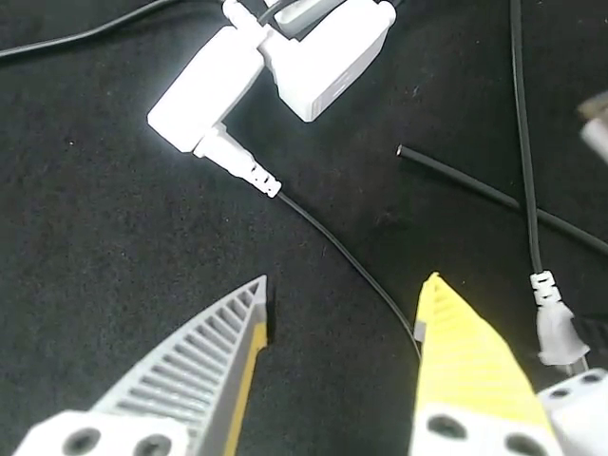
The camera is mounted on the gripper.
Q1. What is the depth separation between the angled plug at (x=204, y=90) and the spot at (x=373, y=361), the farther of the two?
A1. 3.2 cm

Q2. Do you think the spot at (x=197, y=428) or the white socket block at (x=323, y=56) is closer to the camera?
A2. the spot at (x=197, y=428)

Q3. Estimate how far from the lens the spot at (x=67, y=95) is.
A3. 19.1 cm

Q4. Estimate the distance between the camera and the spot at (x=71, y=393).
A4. 19.0 cm

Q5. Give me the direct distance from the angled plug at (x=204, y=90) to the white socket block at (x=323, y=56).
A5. 4.7 cm

